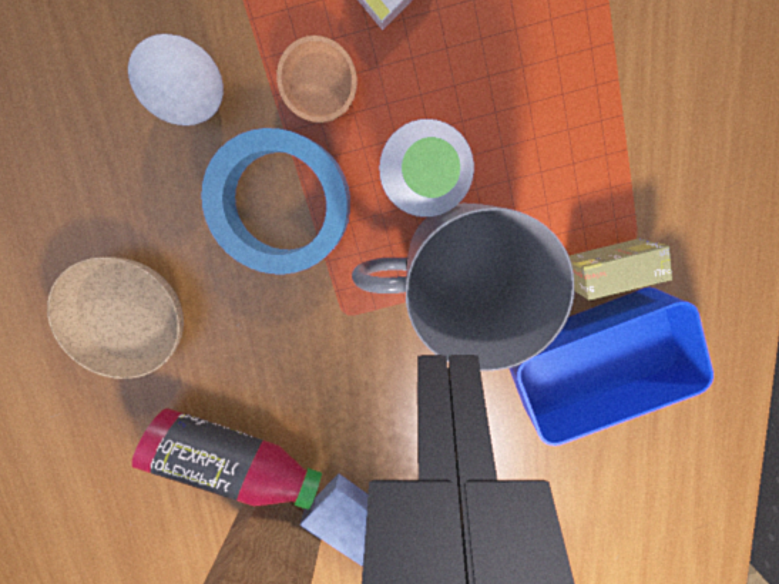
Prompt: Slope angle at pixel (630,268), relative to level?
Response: 0°

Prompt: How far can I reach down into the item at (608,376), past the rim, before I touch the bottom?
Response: 4.0 cm

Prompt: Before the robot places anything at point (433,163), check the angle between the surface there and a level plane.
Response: 0°

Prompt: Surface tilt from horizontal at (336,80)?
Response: 0°

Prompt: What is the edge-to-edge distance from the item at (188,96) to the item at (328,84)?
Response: 3.7 cm

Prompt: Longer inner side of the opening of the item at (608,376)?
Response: 14.1 cm

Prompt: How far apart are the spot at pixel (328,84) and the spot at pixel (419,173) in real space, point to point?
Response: 14.3 cm

